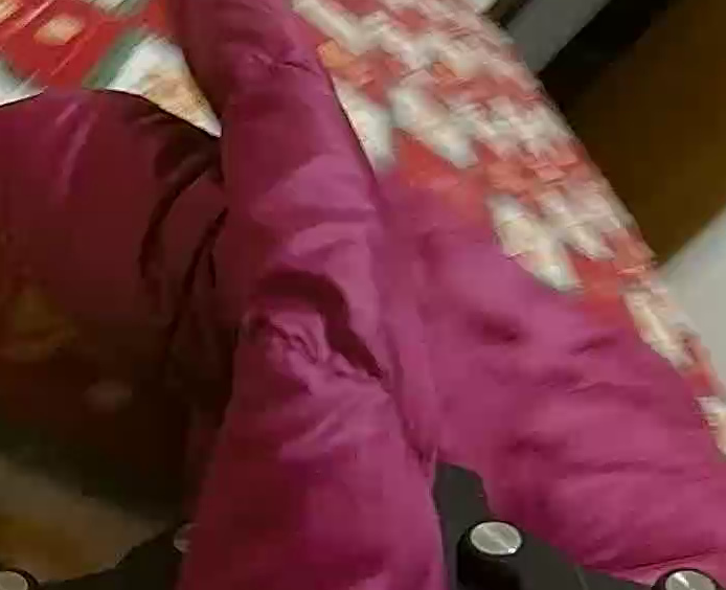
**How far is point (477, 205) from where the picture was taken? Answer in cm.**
Looks like 42.9 cm.

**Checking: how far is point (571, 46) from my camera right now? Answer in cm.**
240.7 cm.

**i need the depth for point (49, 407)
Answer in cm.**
14.5 cm, roughly.

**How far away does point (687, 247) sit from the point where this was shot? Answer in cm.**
183.1 cm from the camera.

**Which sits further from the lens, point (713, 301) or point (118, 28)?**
Point (713, 301) is the farther one.

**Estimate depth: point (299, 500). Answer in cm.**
It's 7.0 cm away.

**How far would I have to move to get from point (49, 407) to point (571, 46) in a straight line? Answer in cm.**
About 265.5 cm.

